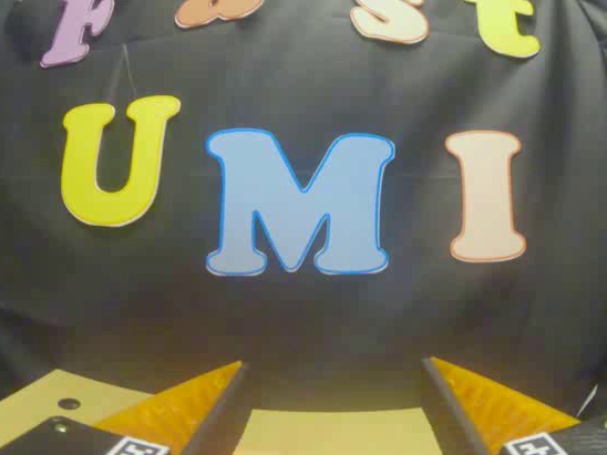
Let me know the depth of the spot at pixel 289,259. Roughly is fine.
687mm

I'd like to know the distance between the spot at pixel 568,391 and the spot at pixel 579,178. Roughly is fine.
576mm

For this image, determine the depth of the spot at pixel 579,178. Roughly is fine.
623mm

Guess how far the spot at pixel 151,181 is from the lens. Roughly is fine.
695mm

